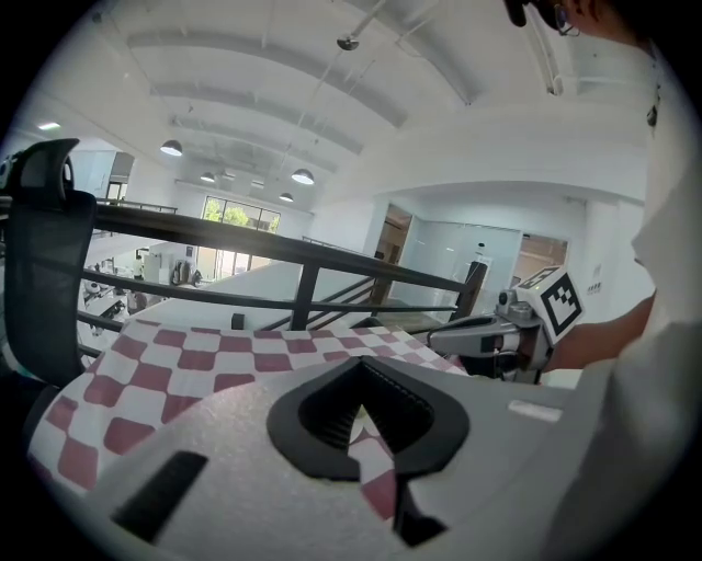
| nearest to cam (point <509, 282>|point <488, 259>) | point <509, 282> |
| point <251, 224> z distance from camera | 529 centimeters |
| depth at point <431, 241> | 417 centimeters |
